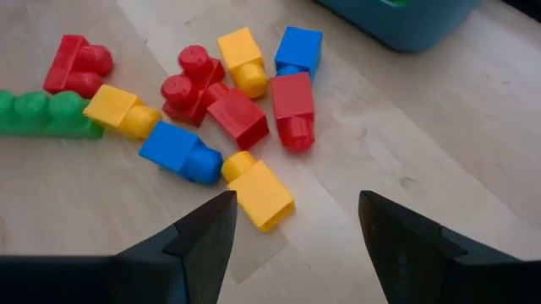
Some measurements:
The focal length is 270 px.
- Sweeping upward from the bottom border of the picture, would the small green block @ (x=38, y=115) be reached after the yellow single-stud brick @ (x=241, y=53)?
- no
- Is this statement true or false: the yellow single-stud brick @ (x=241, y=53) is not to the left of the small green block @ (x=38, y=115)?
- true
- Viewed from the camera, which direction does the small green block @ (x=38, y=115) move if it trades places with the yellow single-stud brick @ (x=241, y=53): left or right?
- right
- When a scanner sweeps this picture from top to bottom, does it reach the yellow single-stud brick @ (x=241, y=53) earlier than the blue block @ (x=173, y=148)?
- yes
